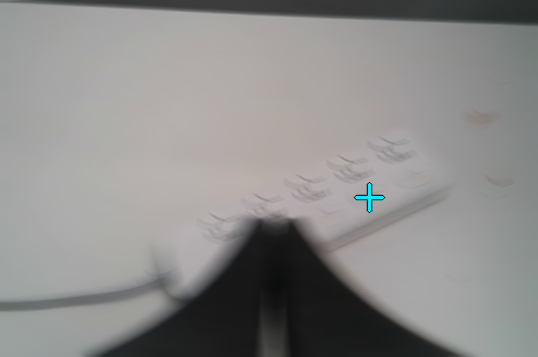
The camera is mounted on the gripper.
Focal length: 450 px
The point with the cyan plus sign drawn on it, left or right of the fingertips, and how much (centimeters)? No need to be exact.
right by 9
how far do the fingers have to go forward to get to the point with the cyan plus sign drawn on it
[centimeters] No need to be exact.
25
